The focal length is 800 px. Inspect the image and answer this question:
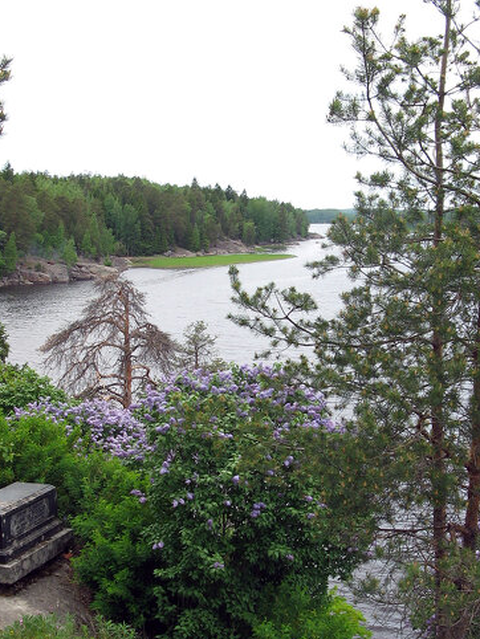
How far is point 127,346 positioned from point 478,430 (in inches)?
449

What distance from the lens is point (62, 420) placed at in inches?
423

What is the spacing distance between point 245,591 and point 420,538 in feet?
9.16

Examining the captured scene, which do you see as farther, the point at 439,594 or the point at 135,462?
the point at 135,462

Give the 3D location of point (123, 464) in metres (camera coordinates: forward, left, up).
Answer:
(9.26, 1.35, -1.69)

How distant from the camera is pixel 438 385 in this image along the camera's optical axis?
4.99 m

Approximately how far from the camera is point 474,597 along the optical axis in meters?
4.87

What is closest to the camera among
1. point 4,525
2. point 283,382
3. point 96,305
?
point 283,382

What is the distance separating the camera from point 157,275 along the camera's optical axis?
227 ft

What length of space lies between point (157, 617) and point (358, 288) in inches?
164

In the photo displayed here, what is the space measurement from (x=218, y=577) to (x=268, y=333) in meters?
2.88

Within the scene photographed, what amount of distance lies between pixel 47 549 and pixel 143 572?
114 centimetres

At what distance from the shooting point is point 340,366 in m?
5.64

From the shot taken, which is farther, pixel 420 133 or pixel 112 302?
pixel 112 302

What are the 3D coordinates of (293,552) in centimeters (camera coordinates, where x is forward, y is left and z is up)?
(772, -52, -226)

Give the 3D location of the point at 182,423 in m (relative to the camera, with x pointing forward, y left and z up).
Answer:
(7.97, 0.57, -1.04)

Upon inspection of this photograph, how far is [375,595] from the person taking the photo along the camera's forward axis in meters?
5.60

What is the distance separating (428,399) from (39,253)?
74.2 m

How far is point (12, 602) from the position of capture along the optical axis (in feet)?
25.7

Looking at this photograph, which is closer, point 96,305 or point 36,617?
point 36,617

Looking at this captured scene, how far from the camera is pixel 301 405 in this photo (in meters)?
8.06

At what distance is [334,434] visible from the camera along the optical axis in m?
5.66

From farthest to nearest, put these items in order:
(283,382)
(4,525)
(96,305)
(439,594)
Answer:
1. (96,305)
2. (4,525)
3. (283,382)
4. (439,594)
